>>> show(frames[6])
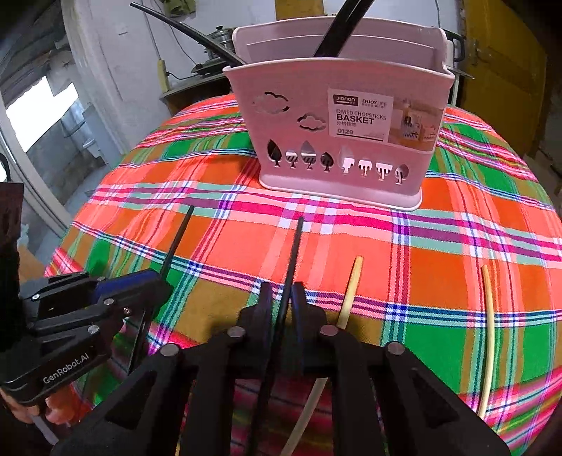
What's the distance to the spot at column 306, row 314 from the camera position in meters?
0.091m.
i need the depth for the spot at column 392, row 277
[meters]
Somewhere near 0.119m.
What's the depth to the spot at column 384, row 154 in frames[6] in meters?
It's roughly 0.125m from the lens.
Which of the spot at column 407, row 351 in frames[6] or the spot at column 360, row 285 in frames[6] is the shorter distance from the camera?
The spot at column 407, row 351 in frames[6] is in front.
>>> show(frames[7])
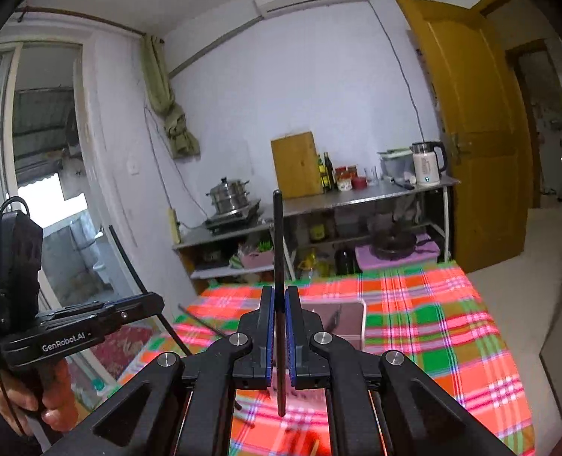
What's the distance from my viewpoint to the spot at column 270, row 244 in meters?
About 1.390m from the camera.
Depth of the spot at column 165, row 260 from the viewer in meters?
1.389m or so.
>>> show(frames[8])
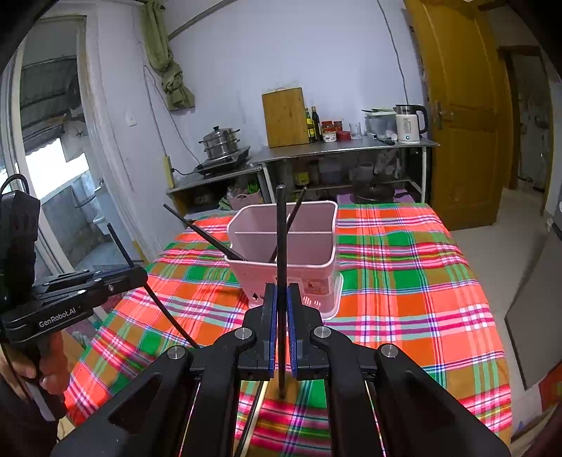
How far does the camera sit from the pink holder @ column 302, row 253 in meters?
Roughly 0.291m from the viewpoint.
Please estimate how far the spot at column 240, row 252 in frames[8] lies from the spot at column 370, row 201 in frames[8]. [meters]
Around 1.167m, point to point.
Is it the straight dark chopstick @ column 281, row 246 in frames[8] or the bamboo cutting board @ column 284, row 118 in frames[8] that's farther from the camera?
The bamboo cutting board, it's more distant.
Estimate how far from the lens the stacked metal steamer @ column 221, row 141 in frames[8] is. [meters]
The camera is 1.337m from the stacked metal steamer @ column 221, row 141 in frames[8].
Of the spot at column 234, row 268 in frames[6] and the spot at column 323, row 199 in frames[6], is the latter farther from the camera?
Yes
